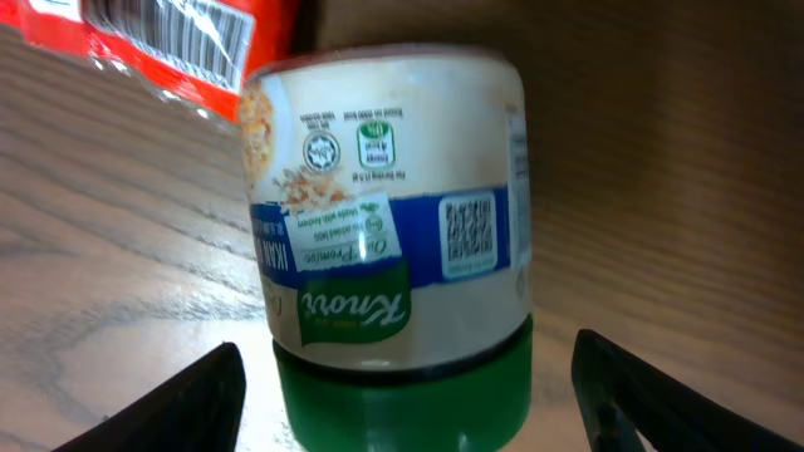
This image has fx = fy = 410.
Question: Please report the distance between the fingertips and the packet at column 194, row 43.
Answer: roughly 3.8 inches

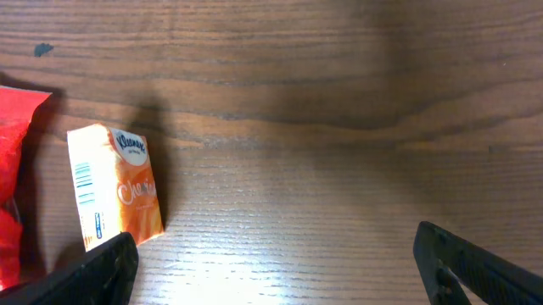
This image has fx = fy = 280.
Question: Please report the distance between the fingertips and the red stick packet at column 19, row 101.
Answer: roughly 8.4 inches

